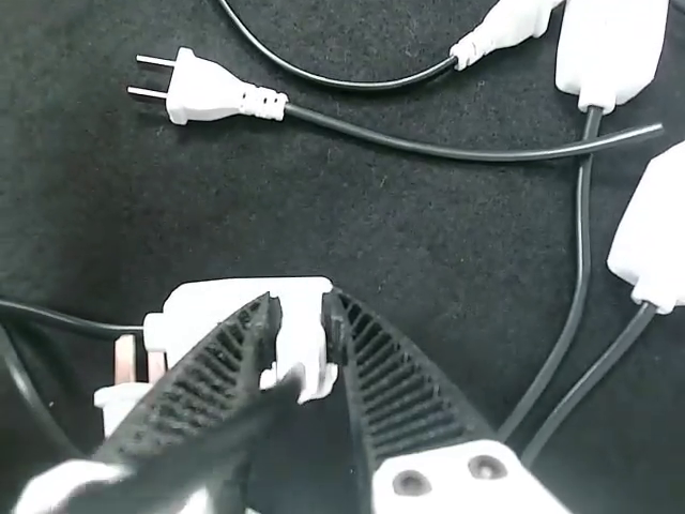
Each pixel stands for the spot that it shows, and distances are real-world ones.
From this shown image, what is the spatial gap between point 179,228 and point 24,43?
0.086m

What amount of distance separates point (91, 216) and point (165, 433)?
9.8 centimetres

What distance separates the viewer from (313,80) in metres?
0.165

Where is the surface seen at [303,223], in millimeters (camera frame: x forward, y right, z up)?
(158, -11, 8)

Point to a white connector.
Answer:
(231, 306)

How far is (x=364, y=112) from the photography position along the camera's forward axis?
16.5cm

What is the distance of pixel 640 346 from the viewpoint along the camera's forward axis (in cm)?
15.5

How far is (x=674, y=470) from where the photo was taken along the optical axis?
149 mm

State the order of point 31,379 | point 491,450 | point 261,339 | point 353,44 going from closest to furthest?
point 491,450, point 261,339, point 31,379, point 353,44

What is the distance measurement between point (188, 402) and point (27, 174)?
11.3cm

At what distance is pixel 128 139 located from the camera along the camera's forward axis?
16.2 cm

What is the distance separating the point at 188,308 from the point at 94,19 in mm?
110

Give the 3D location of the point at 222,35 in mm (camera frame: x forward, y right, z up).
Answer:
(168, -39, 74)

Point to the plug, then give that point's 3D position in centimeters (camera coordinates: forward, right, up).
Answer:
(202, 95), at (15.6, -4.3, 4.9)

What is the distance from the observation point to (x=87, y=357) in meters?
0.150

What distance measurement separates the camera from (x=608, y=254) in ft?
0.522

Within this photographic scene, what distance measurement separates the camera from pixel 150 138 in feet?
0.531

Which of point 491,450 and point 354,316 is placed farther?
point 354,316

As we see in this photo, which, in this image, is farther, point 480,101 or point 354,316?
point 480,101
